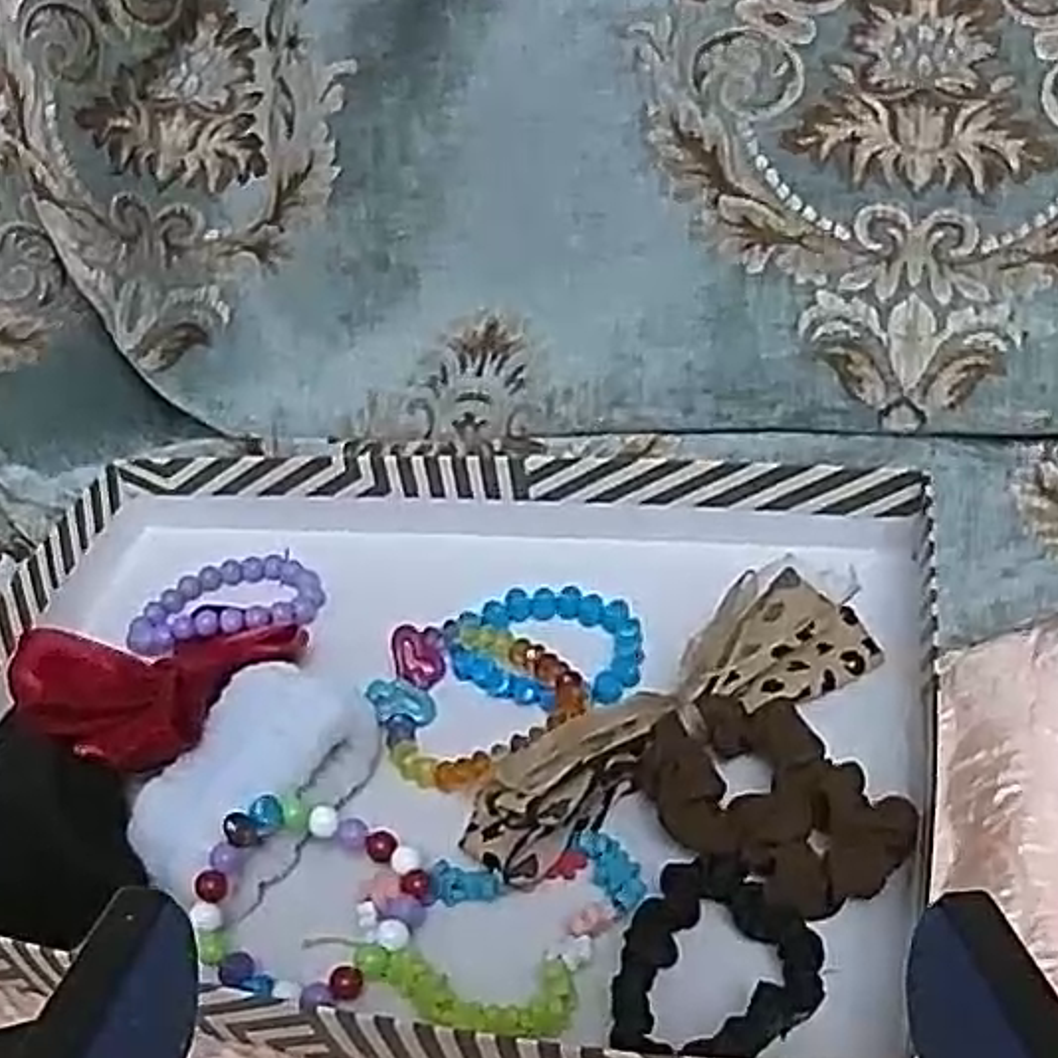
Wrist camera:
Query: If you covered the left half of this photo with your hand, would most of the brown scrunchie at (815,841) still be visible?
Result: yes
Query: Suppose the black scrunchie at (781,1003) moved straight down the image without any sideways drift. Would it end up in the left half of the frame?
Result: no
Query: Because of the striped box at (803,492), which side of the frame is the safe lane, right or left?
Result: left
